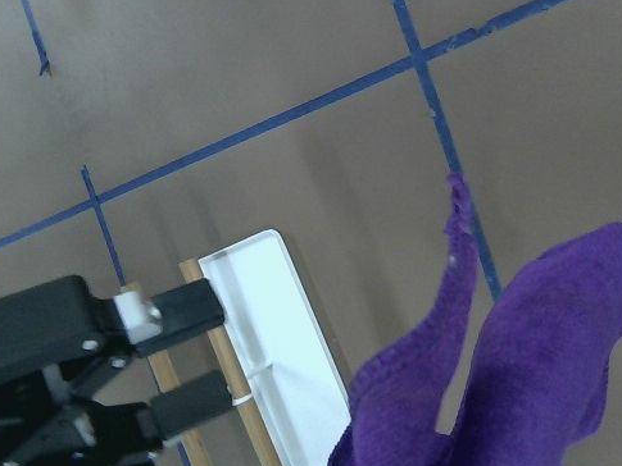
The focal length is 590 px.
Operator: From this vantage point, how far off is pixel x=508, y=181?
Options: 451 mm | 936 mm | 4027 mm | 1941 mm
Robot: 451 mm
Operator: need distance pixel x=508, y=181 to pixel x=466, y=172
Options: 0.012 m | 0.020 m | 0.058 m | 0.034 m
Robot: 0.034 m
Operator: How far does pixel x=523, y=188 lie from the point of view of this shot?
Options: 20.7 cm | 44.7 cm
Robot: 44.7 cm
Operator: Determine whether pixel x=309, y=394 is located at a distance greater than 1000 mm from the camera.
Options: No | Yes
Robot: No
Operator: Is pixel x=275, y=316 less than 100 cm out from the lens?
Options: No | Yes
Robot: Yes
